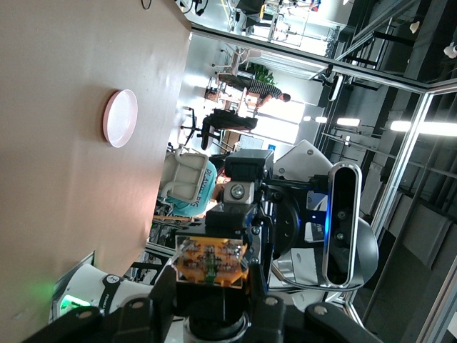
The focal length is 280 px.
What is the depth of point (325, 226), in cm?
24.0
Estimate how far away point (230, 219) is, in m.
0.15
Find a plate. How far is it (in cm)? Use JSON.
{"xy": [121, 111], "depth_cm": 85.3}
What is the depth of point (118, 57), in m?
0.77
